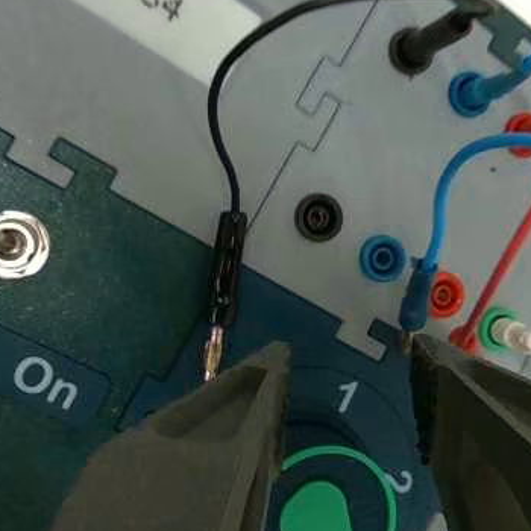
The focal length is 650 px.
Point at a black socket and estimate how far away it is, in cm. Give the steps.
Location: (319, 214)
Opposite edges: (318, 193), (318, 241)
Apparent size = 241 − 193 = 48 px
Real size ≈ 1.4 cm
Distance = focal length × real size ÷ apparent size = 650 × 1.4 ÷ 48 = 19.0 cm
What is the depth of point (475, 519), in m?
0.111
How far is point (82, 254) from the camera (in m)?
0.165
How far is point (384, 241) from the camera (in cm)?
18.9
